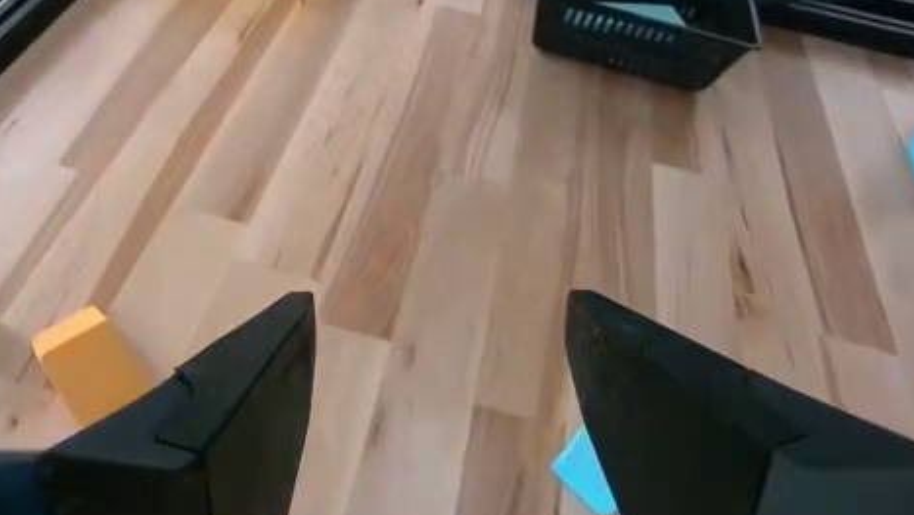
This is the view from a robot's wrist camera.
Prompt: In this image, would the orange block at x=94, y=367 be right or left of the teal block at x=576, y=465?
Response: Left.

Prompt: vertically in the picture, does the orange block at x=94, y=367 go down or up to reach the teal block at x=576, y=465?
Response: Down.

Prompt: Would the fingertips go beyond being level with the orange block at x=94, y=367 if the gripper moved 6 centimetres the way it points?
Response: No.

